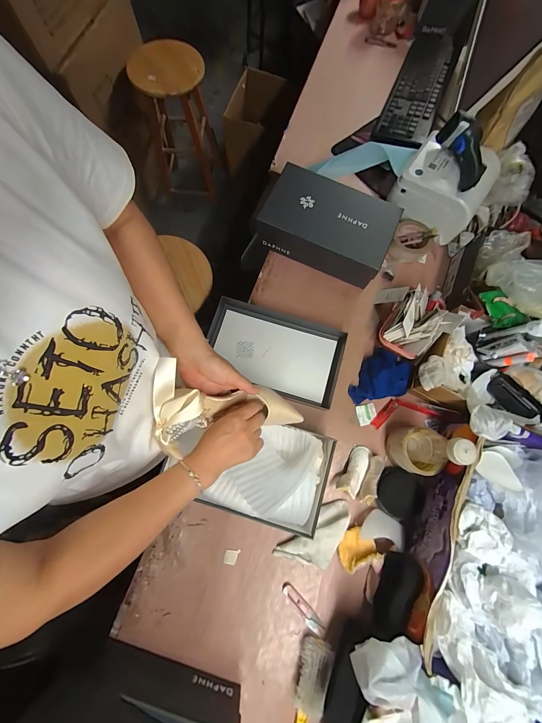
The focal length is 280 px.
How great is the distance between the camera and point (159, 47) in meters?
0.996

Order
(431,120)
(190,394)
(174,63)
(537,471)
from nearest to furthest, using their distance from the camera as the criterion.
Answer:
(190,394) → (537,471) → (431,120) → (174,63)

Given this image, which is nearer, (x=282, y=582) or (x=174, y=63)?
(x=282, y=582)

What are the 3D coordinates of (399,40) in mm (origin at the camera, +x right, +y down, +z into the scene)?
(395, -988, 863)

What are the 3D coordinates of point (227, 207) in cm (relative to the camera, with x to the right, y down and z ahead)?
(-21.1, -73.7, 134.3)

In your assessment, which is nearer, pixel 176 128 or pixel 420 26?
pixel 420 26

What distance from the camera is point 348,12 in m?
0.901

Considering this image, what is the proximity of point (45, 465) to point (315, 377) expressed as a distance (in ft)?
1.670

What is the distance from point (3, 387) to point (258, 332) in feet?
1.636

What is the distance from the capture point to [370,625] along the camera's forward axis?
511mm

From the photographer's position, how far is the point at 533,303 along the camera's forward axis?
548mm

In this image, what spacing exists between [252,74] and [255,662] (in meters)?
1.913

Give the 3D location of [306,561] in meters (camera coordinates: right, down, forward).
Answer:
(0.070, 0.388, 0.544)

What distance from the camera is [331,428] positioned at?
612 millimetres

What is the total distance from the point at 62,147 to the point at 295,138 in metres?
1.552

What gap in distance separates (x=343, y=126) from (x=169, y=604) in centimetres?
174.3

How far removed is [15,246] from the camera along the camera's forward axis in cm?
18.5

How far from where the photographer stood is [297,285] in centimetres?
71.5

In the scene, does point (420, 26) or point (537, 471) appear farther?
point (420, 26)

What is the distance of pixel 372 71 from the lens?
0.971m

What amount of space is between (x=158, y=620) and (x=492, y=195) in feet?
4.031

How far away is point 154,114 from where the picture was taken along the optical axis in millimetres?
1159

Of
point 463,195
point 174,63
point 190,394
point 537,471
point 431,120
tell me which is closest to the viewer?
point 190,394
